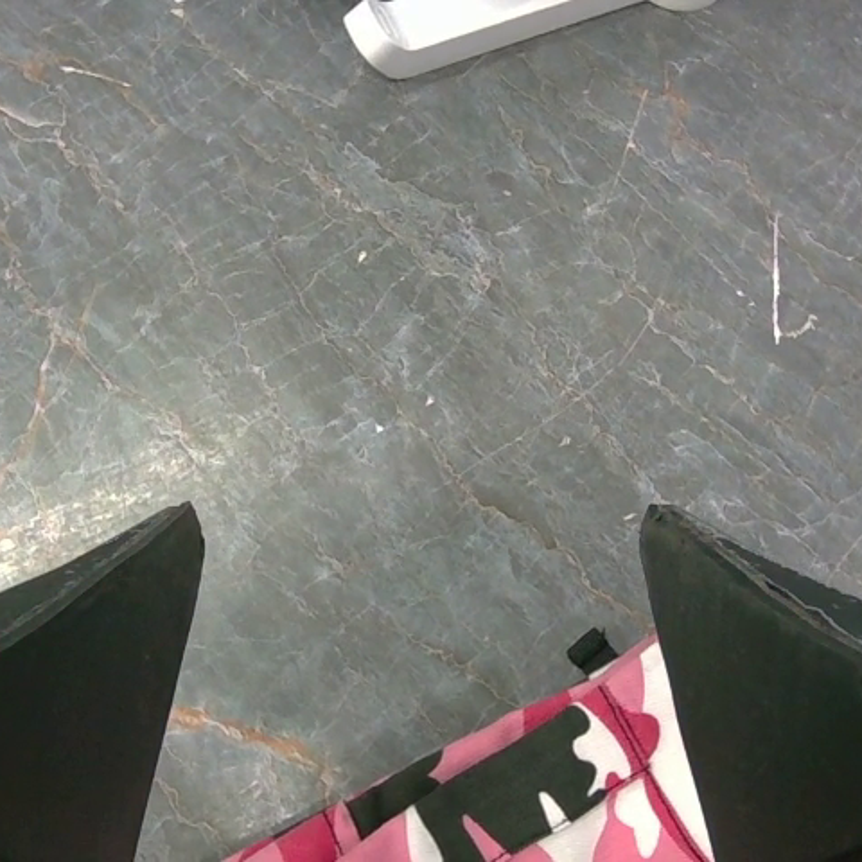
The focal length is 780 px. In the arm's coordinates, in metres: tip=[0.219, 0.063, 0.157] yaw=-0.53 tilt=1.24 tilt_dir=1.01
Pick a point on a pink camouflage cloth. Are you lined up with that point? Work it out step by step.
Pink camouflage cloth: pixel (562, 785)
Going straight down, the gripper lands at: (384, 614)
Gap right in the picture ≈ 0.055 m
Gap up in the picture ≈ -0.056 m
Picture right, in the arm's axes = (cos(yaw), sin(yaw)) = (cos(-0.53), sin(-0.53)) = (0.863, -0.506)
Picture up, in the arm's axes = (-sin(yaw), cos(yaw)) = (0.506, 0.863)
Move = gap right × picture right + gap up × picture up = 0.055 × (0.863, -0.506) + (-0.056) × (0.506, 0.863) = (0.019, -0.076) m
Goal = tip + move = (0.219, 0.063) + (0.019, -0.076) = (0.238, -0.013) m
Distance to move = √(0.019² + (-0.076)²) = 0.078 m
Lined up (within 0.02 m)? 0.078 ≥ 0.02, so no
